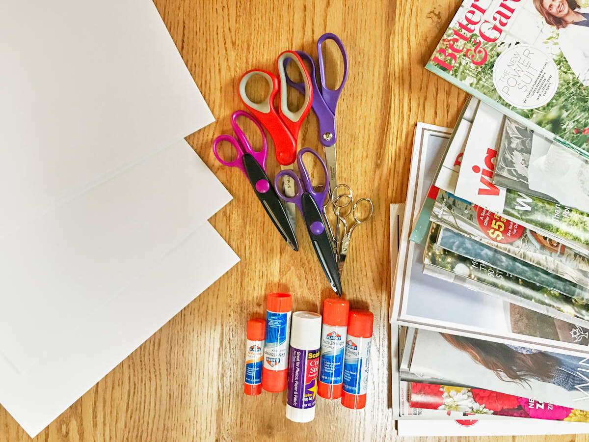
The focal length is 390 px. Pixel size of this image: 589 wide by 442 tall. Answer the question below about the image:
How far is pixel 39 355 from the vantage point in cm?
60

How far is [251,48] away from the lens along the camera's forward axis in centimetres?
63

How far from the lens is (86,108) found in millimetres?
588

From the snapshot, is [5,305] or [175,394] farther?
[175,394]

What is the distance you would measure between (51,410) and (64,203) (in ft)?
1.09

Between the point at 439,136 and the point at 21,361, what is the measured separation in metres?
0.73

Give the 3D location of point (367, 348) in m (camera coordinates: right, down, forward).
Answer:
(0.12, 0.21, 0.65)

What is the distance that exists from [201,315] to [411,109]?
0.49 metres

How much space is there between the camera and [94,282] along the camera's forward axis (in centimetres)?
61

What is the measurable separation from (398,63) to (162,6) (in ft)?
1.28

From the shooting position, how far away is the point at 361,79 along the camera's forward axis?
635 millimetres

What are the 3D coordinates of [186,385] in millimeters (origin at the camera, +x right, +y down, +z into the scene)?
(-188, 286, 683)

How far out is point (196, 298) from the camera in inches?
26.5

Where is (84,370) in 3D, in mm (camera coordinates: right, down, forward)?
(-338, 240, 630)

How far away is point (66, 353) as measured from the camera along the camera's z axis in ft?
2.02

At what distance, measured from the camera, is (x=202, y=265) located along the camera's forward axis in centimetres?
65

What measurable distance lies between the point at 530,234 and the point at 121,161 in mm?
631

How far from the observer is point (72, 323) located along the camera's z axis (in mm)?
607

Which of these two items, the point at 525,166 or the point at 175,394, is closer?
the point at 525,166

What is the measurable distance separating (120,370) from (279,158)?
1.48 ft
